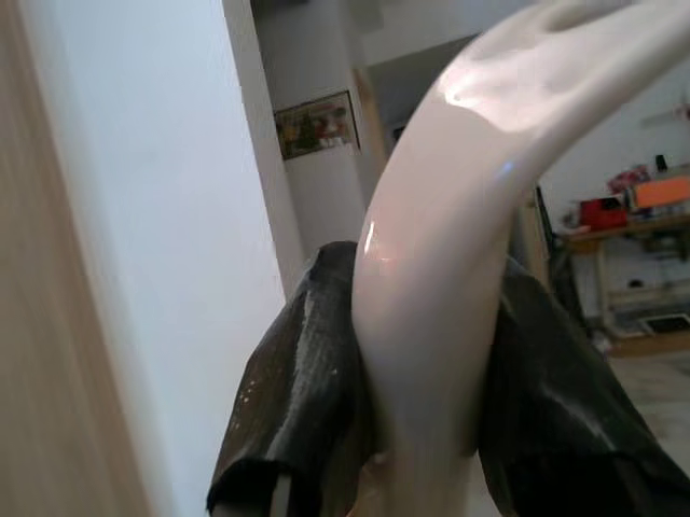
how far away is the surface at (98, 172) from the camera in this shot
Around 0.884m.
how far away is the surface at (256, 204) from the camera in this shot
Around 0.827m.
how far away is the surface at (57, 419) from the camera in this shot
Around 0.837m.
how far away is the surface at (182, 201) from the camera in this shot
Around 0.851m.
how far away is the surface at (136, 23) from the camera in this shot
Around 0.831m.
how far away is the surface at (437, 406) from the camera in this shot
Around 0.064m.
